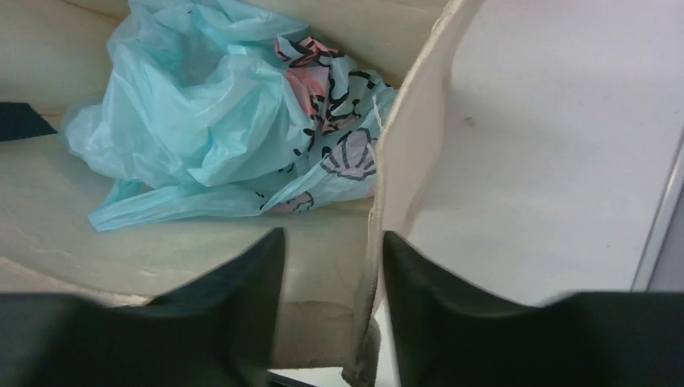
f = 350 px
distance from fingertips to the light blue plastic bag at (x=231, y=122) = 102mm
